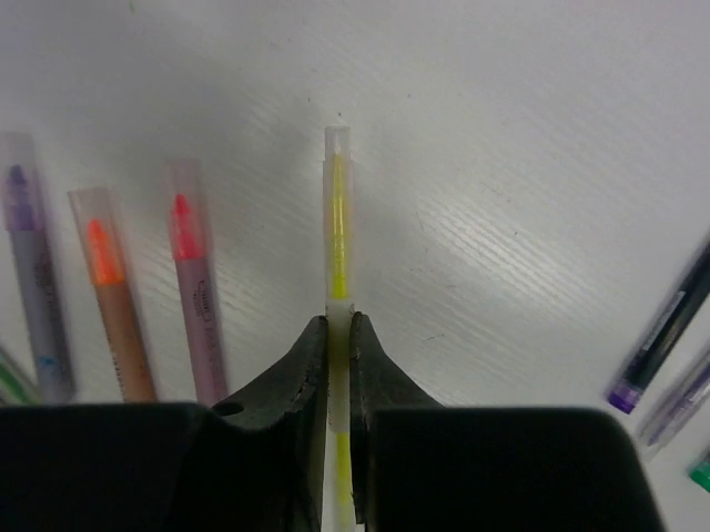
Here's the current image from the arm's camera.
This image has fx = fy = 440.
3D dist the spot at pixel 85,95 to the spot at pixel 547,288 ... 0.20 metres
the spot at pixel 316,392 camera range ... 0.08 metres
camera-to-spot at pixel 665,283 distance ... 0.19 metres
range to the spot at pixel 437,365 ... 0.19 metres
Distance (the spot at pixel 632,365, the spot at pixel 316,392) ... 0.17 metres
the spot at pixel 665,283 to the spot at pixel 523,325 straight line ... 0.06 metres
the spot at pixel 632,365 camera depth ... 0.19 metres
